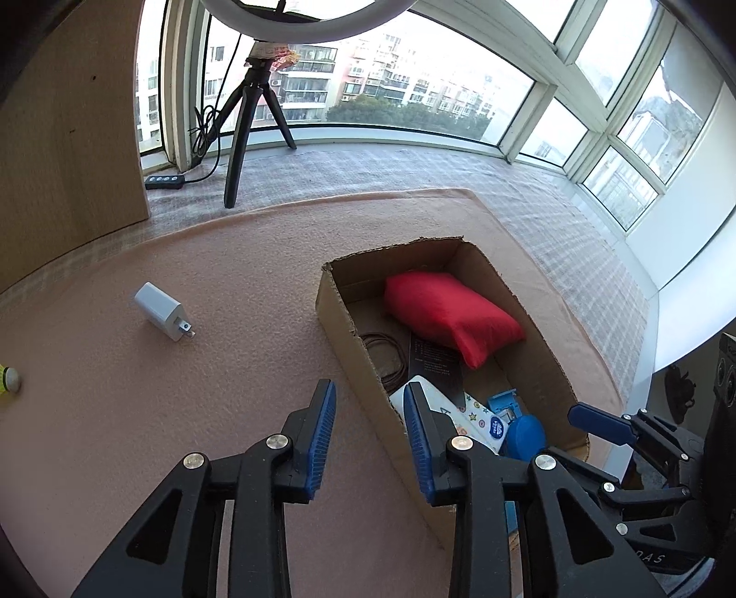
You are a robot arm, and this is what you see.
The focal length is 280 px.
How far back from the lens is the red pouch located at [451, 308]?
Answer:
8.5 inches
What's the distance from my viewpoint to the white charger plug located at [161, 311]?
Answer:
7.1 inches
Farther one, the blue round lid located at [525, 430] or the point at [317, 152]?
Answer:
the point at [317, 152]
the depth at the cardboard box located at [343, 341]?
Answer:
8.2 inches
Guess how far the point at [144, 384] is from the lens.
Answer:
6.9 inches
